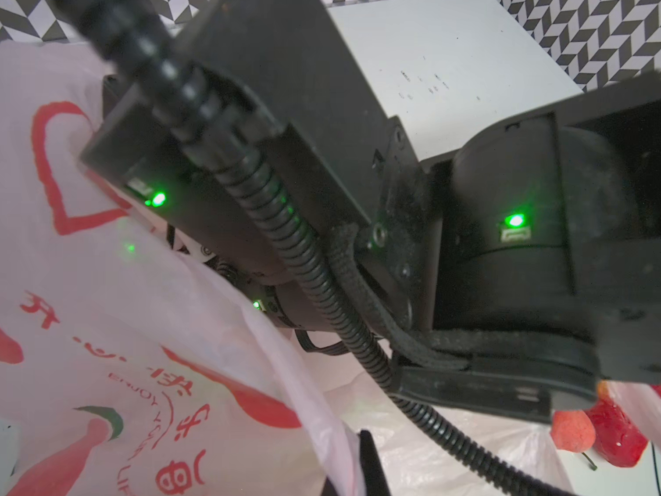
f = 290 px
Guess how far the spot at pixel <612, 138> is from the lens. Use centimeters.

8.0 cm

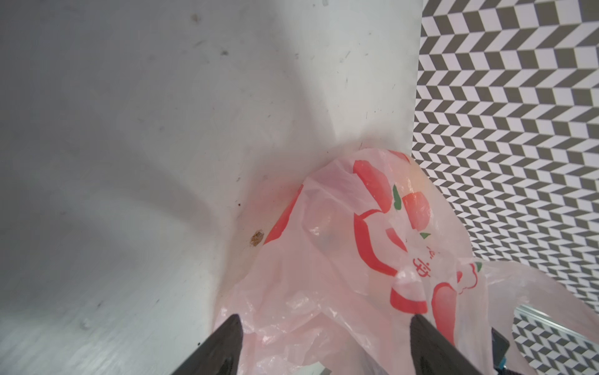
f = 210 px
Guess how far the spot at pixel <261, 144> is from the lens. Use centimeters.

14.0 cm

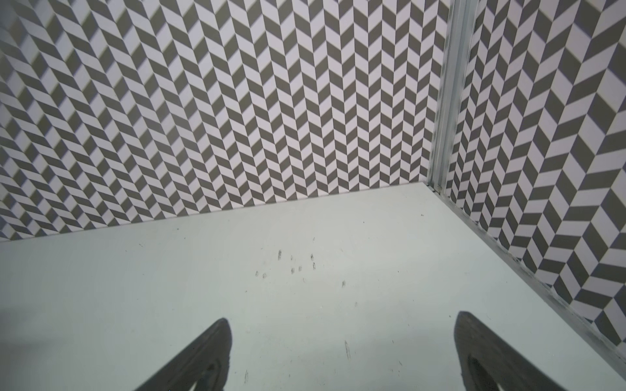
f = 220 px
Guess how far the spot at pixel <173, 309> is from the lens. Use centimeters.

27.1 cm

